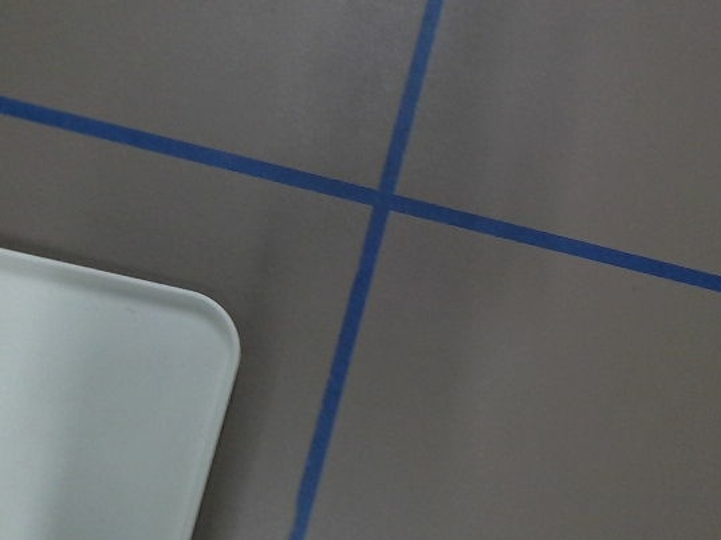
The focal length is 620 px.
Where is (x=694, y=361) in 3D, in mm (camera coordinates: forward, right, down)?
(369, 205, 56)

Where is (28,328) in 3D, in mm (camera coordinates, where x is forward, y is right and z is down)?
(342, -180, 32)

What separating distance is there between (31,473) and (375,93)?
286 mm

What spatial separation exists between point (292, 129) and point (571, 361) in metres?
0.215

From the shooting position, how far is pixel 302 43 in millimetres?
375

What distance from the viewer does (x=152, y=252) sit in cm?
35.4

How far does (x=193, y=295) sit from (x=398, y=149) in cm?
14.6

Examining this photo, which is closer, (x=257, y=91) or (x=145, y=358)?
(x=145, y=358)

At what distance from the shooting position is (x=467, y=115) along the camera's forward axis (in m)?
0.376

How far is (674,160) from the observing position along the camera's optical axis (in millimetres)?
382

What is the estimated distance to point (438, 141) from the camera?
0.373m

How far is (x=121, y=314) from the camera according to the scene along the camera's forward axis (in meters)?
0.346

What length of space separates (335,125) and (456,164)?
0.076 metres

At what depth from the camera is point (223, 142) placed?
14.35 inches

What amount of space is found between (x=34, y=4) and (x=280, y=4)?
140 mm

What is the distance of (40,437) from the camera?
13.24 inches

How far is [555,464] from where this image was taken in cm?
35.6

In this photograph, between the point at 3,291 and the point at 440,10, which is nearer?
the point at 3,291

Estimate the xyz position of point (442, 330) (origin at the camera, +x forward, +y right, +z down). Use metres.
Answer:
(0.360, 0.048, 0.035)

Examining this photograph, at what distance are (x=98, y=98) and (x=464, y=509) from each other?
316 mm

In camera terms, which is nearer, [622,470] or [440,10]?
[622,470]
